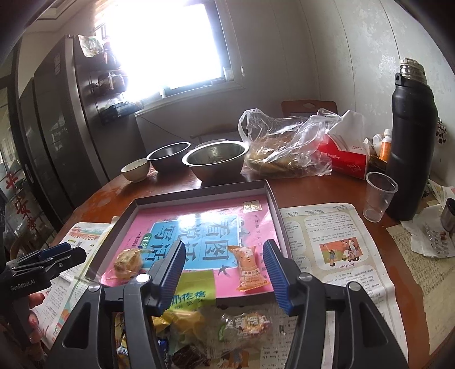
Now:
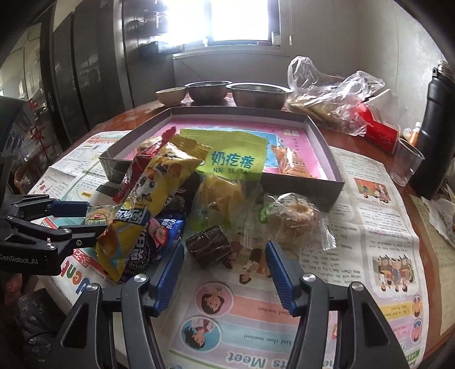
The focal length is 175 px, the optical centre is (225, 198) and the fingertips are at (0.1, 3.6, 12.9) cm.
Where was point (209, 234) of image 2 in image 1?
[185, 355]
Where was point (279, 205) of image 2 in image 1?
[232, 327]
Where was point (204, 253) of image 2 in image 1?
[186, 366]
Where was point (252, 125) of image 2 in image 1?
[213, 206]
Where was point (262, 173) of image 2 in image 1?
[216, 298]
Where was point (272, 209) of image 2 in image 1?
[226, 331]
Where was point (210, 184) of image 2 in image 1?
[174, 321]
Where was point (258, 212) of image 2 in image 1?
[218, 332]
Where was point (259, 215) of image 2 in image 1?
[218, 335]
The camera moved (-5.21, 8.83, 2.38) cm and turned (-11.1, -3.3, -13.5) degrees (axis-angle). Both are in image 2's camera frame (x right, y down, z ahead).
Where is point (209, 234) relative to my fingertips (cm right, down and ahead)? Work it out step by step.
Match in image 1: (185, 355)
Lens distortion: too large to triangulate
Depth by eye ≈ 12.4 cm
Right of the camera = (x − centre x) × depth / focal length = (209 − 225) × 12.4 / 175 = -1.1 cm
Down from the camera = (y − centre y) × depth / focal length = (234 − 198) × 12.4 / 175 = 2.6 cm
Offset = (right, down, depth) − fingertips = (-1.1, 2.6, 12.4) − (0.1, 3.6, 12.9) = (-1.2, -1.0, -0.5) cm
Between the fingers? maybe
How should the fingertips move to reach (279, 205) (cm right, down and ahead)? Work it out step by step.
Match in image 1: (232, 327)
Lens distortion: too large to triangulate
Depth by eye ≈ 12.8 cm
Right of the camera ≈ 4.1 cm
Down from the camera ≈ 0.5 cm
Offset = (right, down, depth) − fingertips = (4.1, 0.5, 12.8) − (0.1, 3.6, 12.9) = (4.0, -3.1, -0.1) cm
Between the fingers? no
